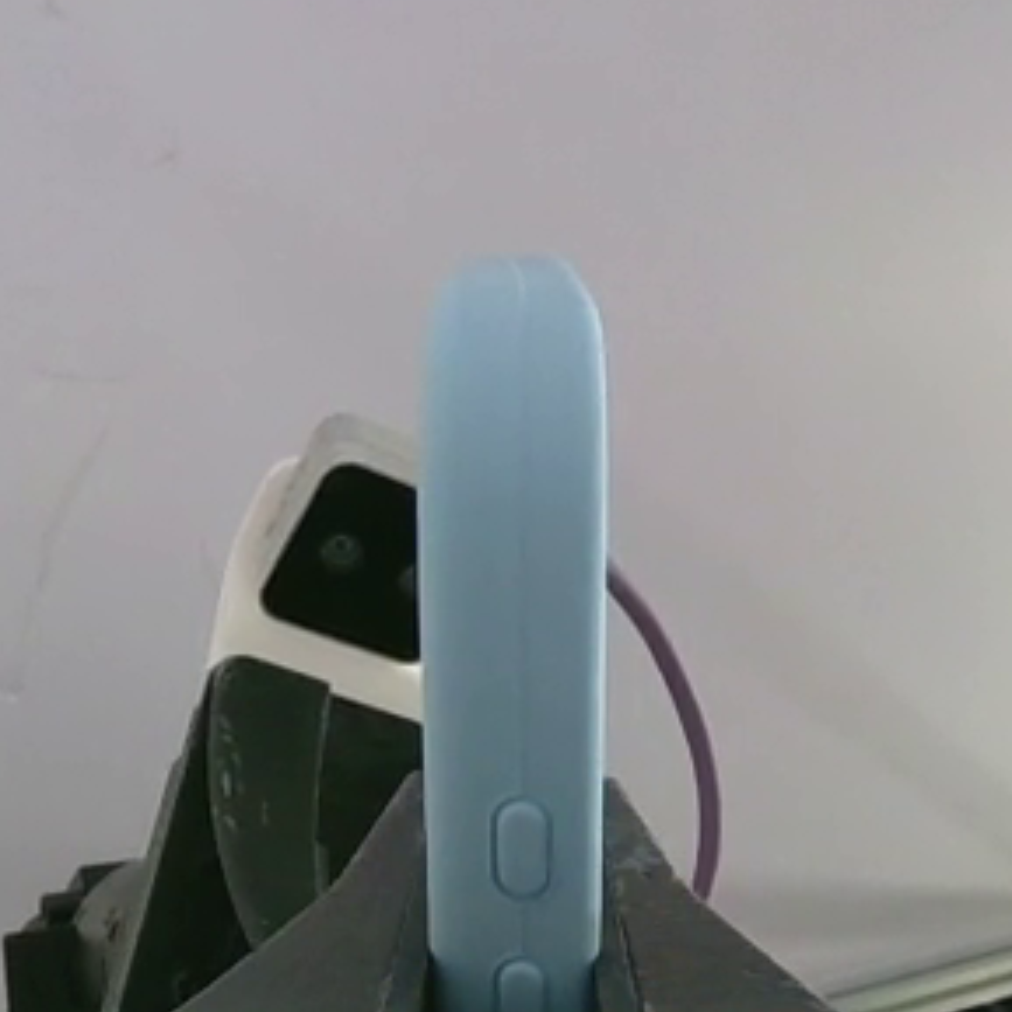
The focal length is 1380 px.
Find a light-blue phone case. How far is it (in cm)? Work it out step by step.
Location: (513, 548)
Opposite edges: (428, 857), (600, 857)
Size in pixels = 600 − 428 = 172 px
Real size ≈ 1.2 cm
Depth = focal length × real size / size in pixels = 1380 × 1.2 / 172 = 9.6 cm
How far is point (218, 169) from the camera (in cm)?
77.9
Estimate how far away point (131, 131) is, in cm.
76.5
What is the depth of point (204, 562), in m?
0.83
